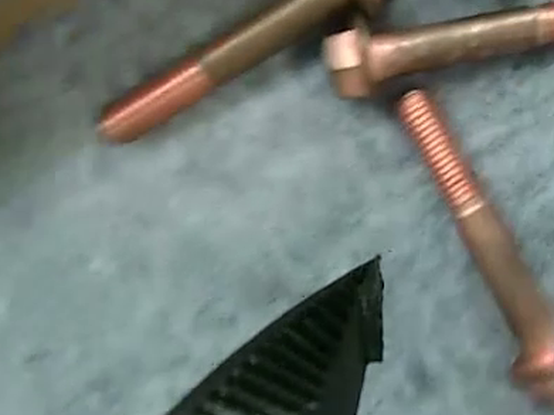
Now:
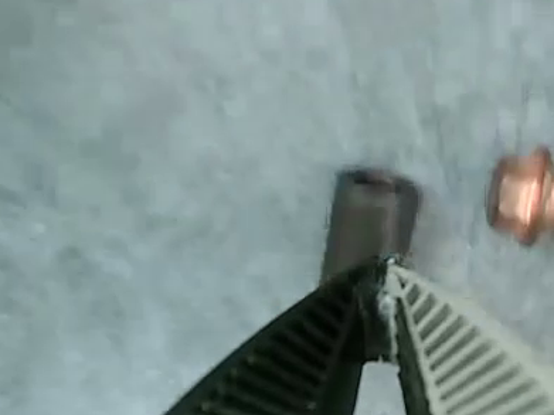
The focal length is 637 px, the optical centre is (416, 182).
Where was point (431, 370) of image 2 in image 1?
on the gripper
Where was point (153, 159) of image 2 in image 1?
out of view
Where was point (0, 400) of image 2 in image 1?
out of view
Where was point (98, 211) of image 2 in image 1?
out of view
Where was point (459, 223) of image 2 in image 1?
out of view
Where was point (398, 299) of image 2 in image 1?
on the gripper
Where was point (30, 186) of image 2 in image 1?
out of view
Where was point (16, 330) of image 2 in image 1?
out of view
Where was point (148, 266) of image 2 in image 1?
out of view
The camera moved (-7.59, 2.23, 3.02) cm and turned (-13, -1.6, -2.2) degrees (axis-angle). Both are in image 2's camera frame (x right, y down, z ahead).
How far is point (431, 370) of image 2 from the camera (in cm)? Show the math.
In image 1: it moves with the camera, so can't triangulate
Estimated depth ≈ 9.8 cm
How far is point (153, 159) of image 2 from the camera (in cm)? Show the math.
In image 1: out of view, so can't triangulate
Estimated depth ≈ 14.4 cm
